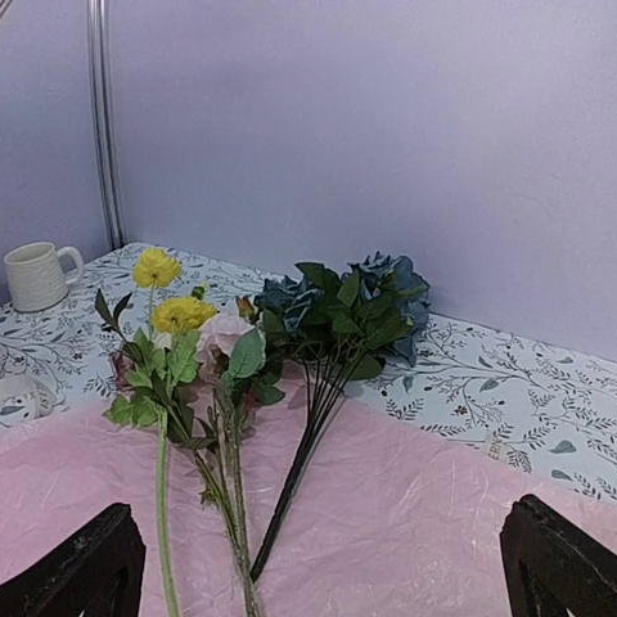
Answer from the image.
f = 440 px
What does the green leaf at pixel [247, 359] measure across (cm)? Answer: 3.4 cm
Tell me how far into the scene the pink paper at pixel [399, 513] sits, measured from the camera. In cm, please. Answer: 31.3 cm
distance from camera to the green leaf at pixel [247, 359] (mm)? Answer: 421 mm
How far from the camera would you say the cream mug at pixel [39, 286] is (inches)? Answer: 23.2 in
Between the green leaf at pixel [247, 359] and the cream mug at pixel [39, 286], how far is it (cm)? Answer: 41.0 cm
